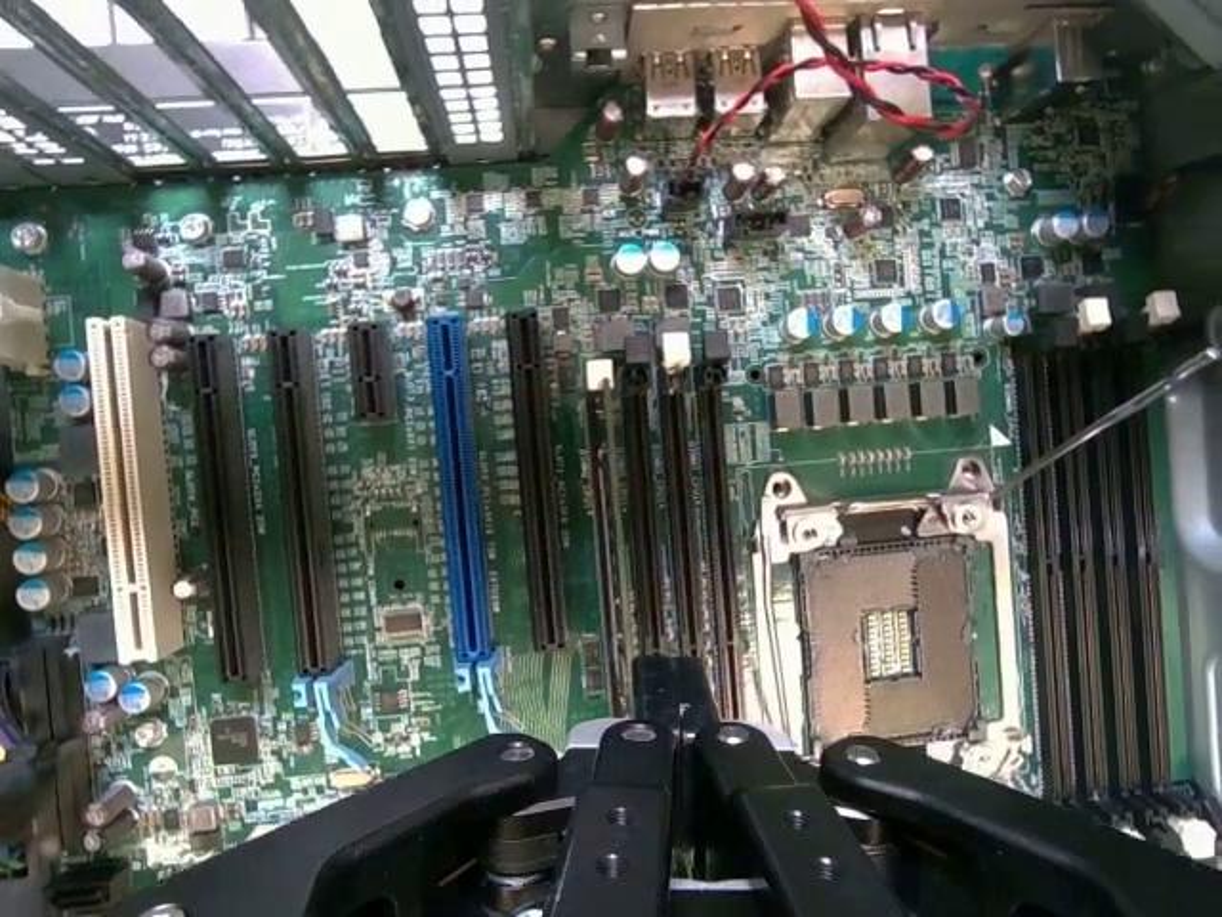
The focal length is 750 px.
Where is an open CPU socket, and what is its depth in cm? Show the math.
Position in the image: (890, 640)
Endpoints: (756, 636), (1015, 615)
Span in the image = √((1015 - 756)² + (636 - 615)²) = 260 px
True span ≈ 7.7 cm
Distance from the camera = focal length × true span / span in the image = 750 × 7.7 / 260 = 22.2 cm
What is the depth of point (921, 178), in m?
0.214
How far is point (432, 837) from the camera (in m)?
0.090
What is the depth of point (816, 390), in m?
0.205
